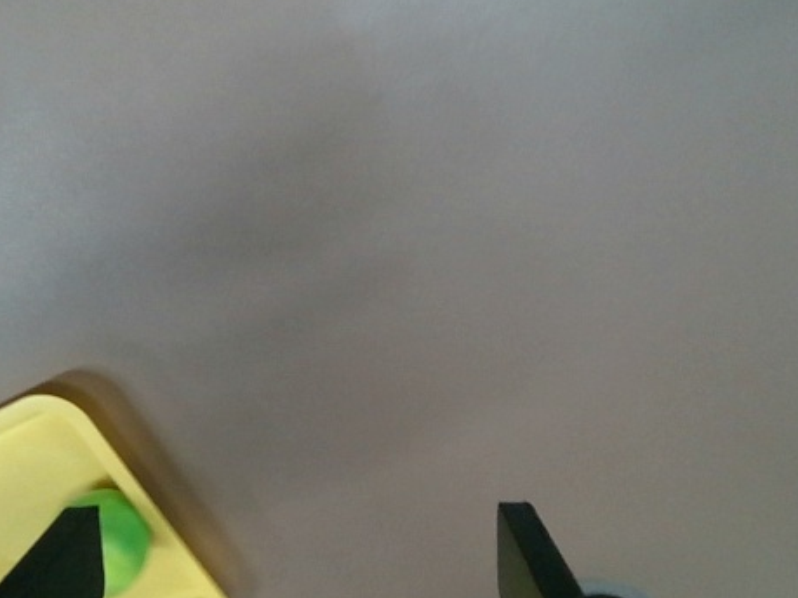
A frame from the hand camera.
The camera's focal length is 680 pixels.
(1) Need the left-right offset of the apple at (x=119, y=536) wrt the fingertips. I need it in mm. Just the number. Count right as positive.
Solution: -162
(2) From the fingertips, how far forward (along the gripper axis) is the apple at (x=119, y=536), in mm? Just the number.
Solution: 339
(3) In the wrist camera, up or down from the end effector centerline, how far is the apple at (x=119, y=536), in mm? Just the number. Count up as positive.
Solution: -186
